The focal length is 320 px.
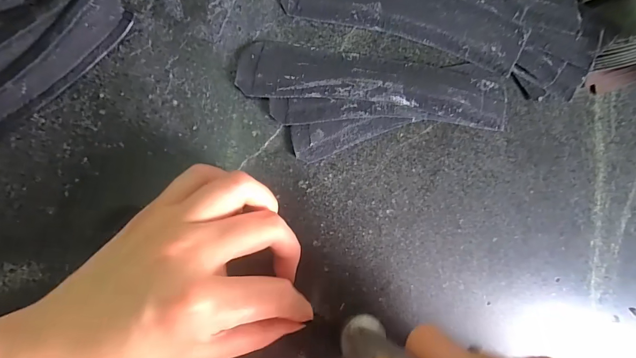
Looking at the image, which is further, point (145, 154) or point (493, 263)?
point (493, 263)

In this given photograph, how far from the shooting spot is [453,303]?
227 millimetres

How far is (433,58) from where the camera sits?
0.233m

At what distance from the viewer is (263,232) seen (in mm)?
165

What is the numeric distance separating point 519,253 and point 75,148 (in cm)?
30.5

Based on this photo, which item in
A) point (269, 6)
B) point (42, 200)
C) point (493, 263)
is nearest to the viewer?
point (42, 200)

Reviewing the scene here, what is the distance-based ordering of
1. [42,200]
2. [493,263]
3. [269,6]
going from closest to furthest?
1. [42,200]
2. [269,6]
3. [493,263]

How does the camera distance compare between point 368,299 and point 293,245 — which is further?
point 368,299

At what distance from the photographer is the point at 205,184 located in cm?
16.4

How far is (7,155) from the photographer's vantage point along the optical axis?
181 mm

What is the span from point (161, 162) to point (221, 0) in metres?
0.110

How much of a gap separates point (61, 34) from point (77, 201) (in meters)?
0.095

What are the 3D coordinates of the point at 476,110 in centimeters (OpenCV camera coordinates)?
(11.4, -4.9, 23.0)

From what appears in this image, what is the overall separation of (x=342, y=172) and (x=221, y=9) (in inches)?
5.15

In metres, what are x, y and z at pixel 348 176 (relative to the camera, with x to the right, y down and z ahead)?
(0.021, -0.002, 0.218)

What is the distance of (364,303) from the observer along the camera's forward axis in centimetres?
21.7

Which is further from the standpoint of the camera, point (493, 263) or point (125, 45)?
point (493, 263)

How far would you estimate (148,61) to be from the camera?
0.197 metres

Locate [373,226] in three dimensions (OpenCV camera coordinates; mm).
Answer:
(38, 33, 219)

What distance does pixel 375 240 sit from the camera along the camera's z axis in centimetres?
21.9

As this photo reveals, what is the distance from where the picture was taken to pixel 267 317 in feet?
0.508

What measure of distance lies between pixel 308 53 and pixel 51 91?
153mm

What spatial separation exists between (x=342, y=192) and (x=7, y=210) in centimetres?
19.4
